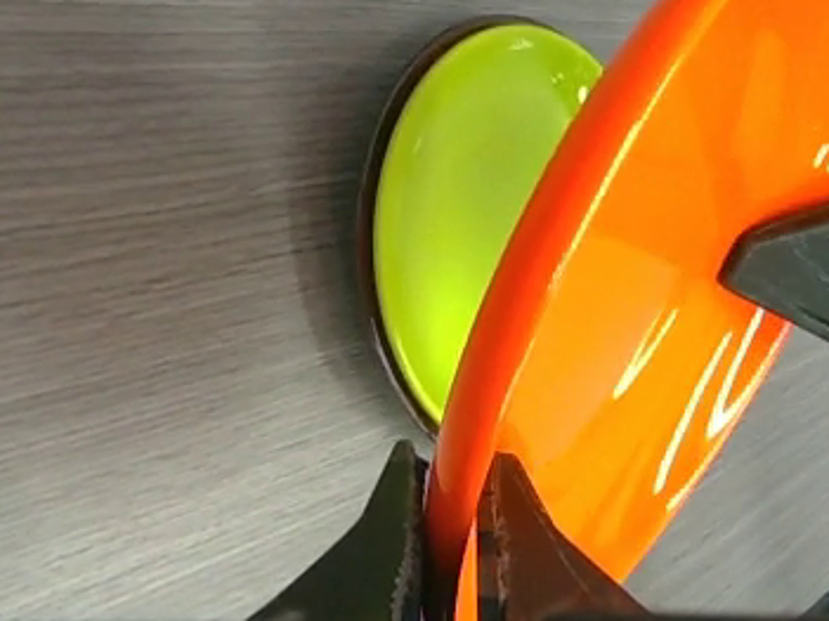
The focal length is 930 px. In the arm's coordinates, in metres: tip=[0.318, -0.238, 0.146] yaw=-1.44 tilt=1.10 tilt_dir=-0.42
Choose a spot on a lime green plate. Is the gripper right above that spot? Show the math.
Lime green plate: at (485, 116)
Spot straight below the gripper: (98, 419)
Offset right in the image ≈ 0.125 m
Offset up in the image ≈ 0.096 m
Image right, in the arm's axes = (cos(yaw), sin(yaw)) = (cos(-1.44), sin(-1.44)) = (0.130, -0.991)
Image up, in the arm's axes = (-sin(yaw), cos(yaw)) = (0.991, 0.130)
Move = offset right × image right + offset up × image up = 0.125 × (0.130, -0.991) + 0.096 × (0.991, 0.130) = (0.111, -0.111) m
Goal = tip + move = (0.318, -0.238) + (0.111, -0.111) = (0.429, -0.349) m
Length of the move = √(0.111² + (-0.111)²) = 0.157 m
Lined up (within 0.02 m)? 0.157 ≥ 0.02, so no
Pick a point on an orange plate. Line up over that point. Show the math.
Orange plate: at (610, 369)
Spot straight below the gripper: (98, 419)
Offset right in the image ≈ 0.056 m
Offset up in the image ≈ 0.015 m
Image right, in the arm's axes = (cos(yaw), sin(yaw)) = (cos(-1.44), sin(-1.44)) = (0.130, -0.991)
Image up, in the arm's axes = (-sin(yaw), cos(yaw)) = (0.991, 0.130)
Move = offset right × image right + offset up × image up = 0.056 × (0.130, -0.991) + 0.015 × (0.991, 0.130) = (0.022, -0.054) m
Goal = tip + move = (0.318, -0.238) + (0.022, -0.054) = (0.340, -0.292) m
Length of the move = √(0.022² + (-0.054)²) = 0.058 m
Lined up before moving (within 0.02 m)? 0.058 ≥ 0.02, so no
